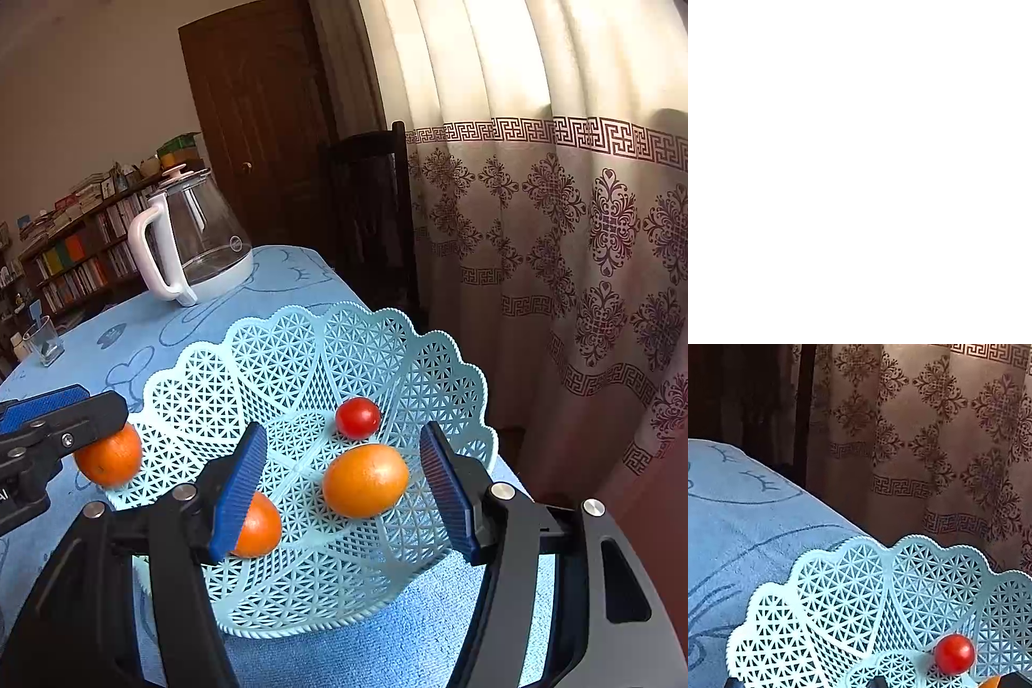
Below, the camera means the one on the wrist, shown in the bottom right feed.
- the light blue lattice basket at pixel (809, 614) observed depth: 231mm
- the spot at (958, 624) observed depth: 262mm
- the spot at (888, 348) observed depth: 832mm
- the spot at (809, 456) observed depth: 1300mm
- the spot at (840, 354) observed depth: 1051mm
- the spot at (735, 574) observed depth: 294mm
